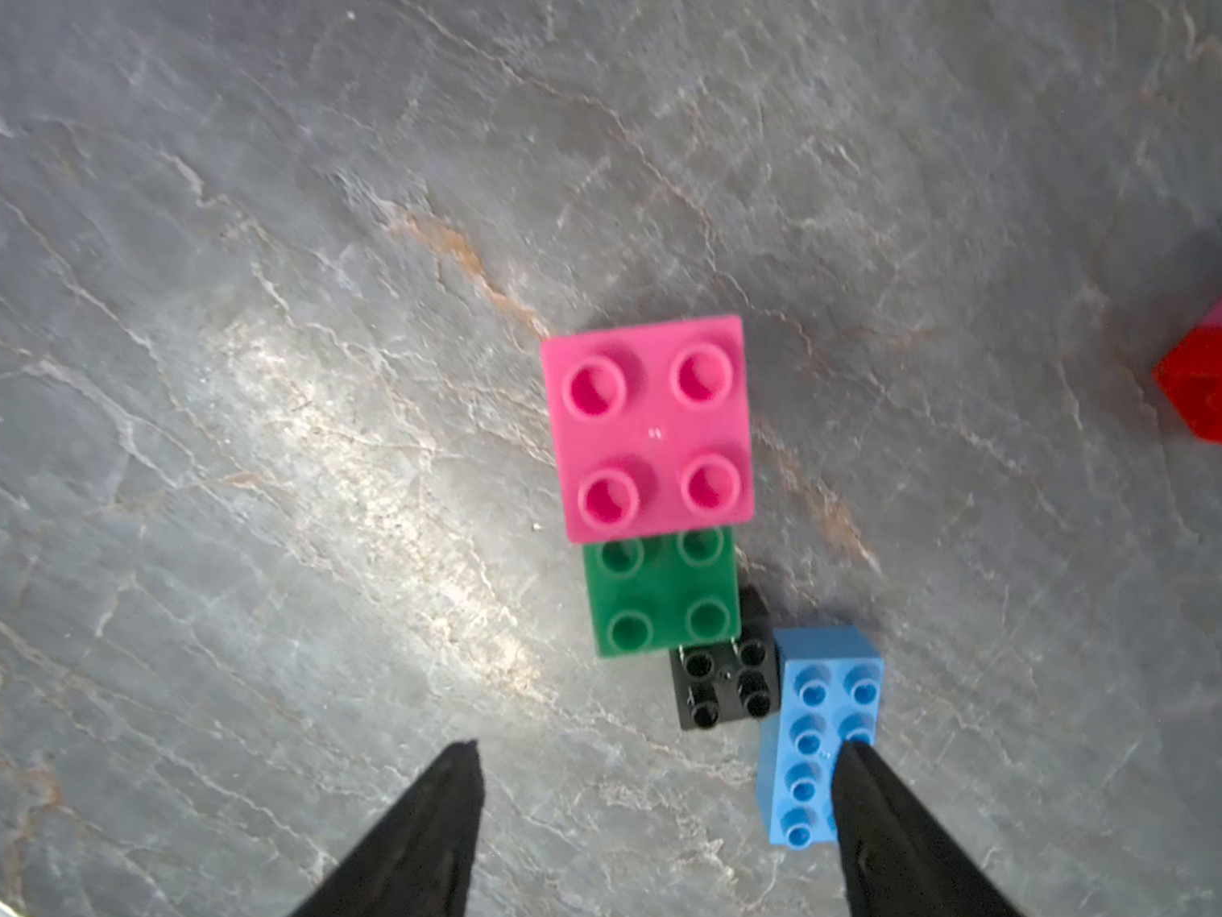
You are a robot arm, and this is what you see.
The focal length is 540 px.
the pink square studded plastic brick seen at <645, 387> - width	3cm
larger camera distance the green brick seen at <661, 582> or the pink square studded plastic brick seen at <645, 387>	the green brick
